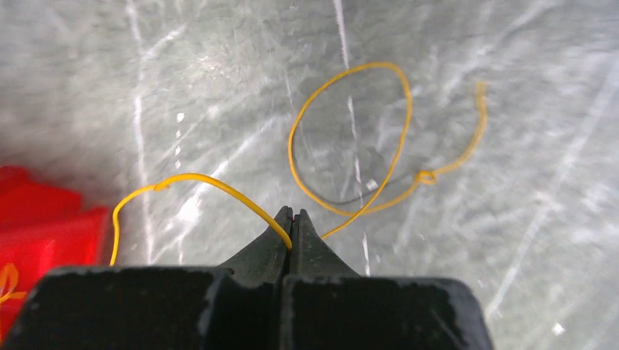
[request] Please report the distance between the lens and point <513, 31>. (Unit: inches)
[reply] 7.4 inches
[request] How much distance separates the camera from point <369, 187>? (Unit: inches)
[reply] 8.4 inches
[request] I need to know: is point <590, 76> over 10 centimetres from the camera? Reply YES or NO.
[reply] YES
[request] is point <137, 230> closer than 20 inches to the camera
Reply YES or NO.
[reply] YES
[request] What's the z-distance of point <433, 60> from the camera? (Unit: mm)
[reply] 189 millimetres
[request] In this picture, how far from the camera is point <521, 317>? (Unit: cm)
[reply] 27.9 centimetres
